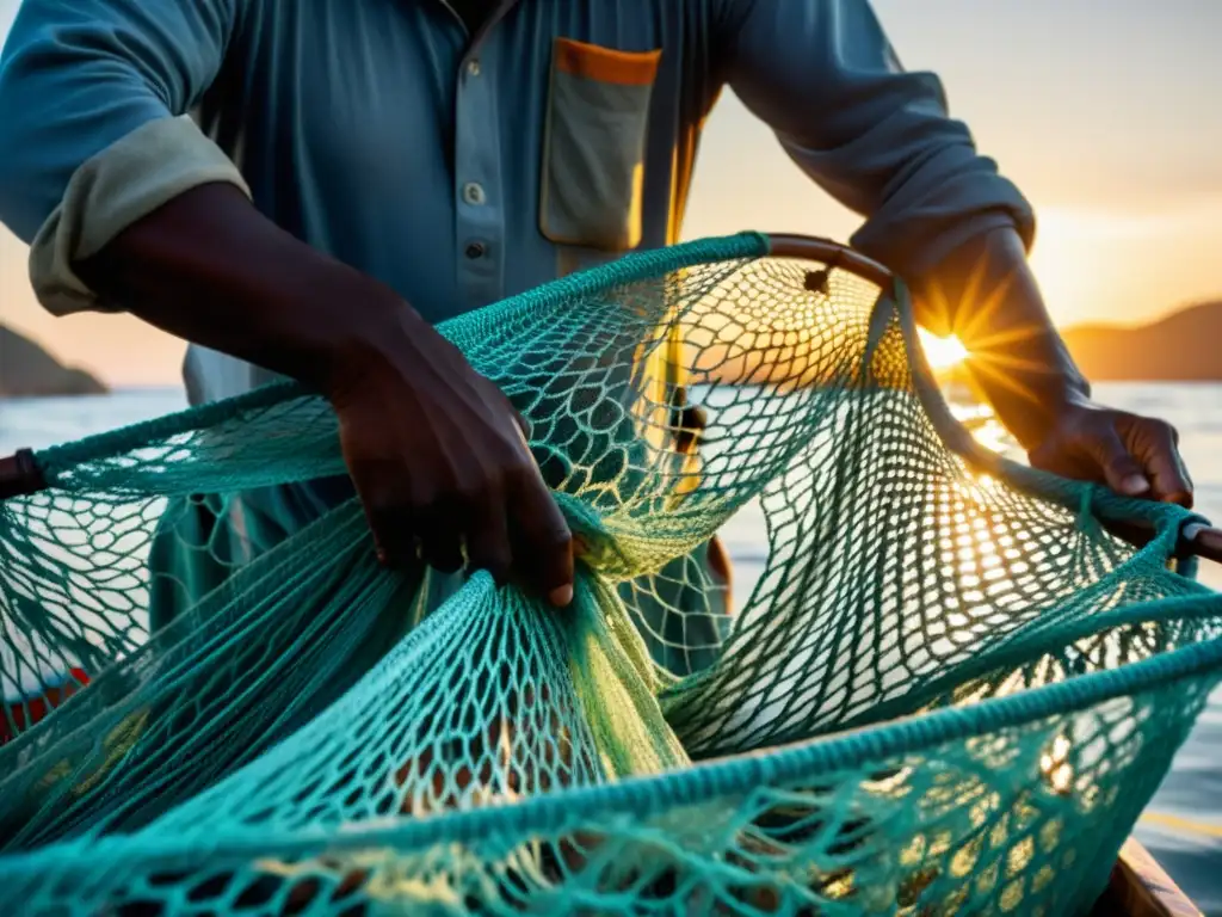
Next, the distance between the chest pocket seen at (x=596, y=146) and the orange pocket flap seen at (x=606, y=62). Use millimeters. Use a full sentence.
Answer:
Going straight from the chest pocket seen at (x=596, y=146) to the orange pocket flap seen at (x=606, y=62) covers 63 millimeters.
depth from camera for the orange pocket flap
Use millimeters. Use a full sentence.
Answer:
The orange pocket flap lies at roughly 1270 millimeters from the camera.
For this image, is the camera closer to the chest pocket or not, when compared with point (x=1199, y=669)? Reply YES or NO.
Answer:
NO
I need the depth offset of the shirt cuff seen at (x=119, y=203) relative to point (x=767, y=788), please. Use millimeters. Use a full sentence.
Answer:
In this image, the shirt cuff seen at (x=119, y=203) is behind point (x=767, y=788) by roughly 210 millimeters.
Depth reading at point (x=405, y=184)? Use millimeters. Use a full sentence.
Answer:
Point (x=405, y=184) is at a depth of 1182 millimeters.
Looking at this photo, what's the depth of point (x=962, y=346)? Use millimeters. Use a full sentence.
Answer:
The estimated depth of point (x=962, y=346) from the camera is 1271 millimeters.
